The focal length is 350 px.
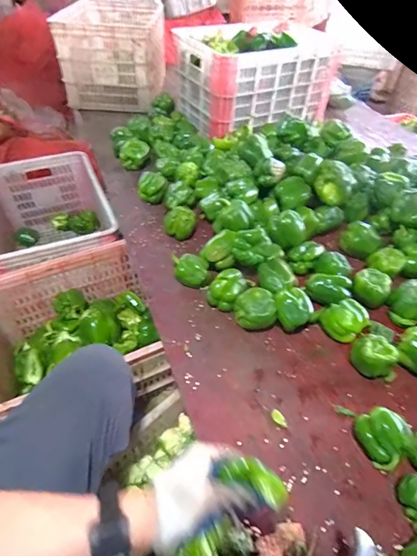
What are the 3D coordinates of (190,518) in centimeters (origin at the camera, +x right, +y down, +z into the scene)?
(-1.7, 23.6, 34.0)

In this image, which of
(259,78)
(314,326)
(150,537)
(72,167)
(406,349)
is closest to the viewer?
(150,537)

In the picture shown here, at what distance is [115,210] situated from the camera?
94.0 centimetres

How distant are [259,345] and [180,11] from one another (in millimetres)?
1852

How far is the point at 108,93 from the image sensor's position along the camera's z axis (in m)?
1.237

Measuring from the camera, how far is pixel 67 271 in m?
0.902

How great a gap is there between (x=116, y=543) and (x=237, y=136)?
110.3 centimetres

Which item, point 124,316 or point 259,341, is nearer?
point 259,341

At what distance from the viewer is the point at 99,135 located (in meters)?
1.356

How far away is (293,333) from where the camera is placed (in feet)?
2.243

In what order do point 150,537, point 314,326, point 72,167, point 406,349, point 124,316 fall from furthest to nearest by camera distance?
1. point 72,167
2. point 124,316
3. point 314,326
4. point 406,349
5. point 150,537

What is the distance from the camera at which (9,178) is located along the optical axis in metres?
1.159

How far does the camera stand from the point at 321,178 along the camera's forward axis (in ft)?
2.781

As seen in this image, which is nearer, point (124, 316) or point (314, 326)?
point (314, 326)

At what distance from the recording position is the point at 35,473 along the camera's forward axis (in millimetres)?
383

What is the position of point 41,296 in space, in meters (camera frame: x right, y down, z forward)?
(-0.446, 0.048, 0.921)

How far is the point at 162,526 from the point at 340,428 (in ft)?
1.135

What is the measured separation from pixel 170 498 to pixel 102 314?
0.546 metres

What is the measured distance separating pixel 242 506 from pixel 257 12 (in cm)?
178.8

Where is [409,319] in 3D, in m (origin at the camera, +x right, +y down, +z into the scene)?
(0.395, 0.081, 0.680)

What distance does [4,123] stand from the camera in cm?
126.1

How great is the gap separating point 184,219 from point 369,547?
663 millimetres

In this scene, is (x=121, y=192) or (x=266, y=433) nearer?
(x=266, y=433)
